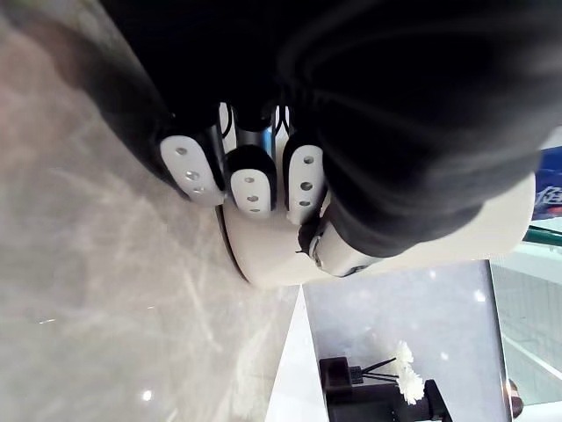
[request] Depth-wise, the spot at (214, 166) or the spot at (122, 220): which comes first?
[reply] the spot at (122, 220)
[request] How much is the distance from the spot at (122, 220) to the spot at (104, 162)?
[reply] about 0.5 inches
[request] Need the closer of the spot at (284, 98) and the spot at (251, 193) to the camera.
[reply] the spot at (284, 98)
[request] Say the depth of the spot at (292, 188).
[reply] about 3.7 inches
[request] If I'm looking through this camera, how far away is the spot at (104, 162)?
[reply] about 2.0 inches
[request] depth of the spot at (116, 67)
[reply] about 2.4 inches
